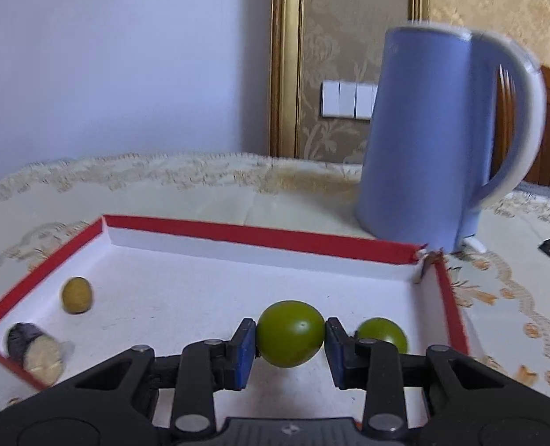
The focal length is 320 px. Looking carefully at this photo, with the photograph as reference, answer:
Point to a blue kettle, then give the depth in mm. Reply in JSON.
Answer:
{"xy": [430, 130], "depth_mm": 267}

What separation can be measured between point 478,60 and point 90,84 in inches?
38.25

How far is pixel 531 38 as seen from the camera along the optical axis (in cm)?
71.0

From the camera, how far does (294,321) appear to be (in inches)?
5.02

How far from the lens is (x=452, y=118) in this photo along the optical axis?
0.26 m

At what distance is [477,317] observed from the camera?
0.711 ft

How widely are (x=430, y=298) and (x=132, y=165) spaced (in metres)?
0.54

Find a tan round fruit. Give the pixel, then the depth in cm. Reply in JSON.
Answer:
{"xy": [77, 294], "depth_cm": 21.2}

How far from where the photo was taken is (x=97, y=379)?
71mm

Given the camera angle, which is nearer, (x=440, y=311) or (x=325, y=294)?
(x=440, y=311)

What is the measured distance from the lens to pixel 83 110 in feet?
2.75

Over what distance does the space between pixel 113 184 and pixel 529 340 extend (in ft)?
1.83

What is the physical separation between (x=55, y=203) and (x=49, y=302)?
0.26m

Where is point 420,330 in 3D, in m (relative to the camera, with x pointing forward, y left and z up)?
(0.205, -0.101, -0.074)

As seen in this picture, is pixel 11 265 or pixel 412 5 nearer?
pixel 11 265

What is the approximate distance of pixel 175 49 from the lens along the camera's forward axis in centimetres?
78.9

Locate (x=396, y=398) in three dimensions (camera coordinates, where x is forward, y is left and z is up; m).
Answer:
(0.060, -0.026, -0.038)

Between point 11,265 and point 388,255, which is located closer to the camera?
point 388,255

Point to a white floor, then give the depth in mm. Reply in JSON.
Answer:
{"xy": [188, 293], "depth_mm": 247}

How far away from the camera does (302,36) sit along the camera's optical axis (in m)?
0.71

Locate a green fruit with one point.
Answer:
(383, 334)
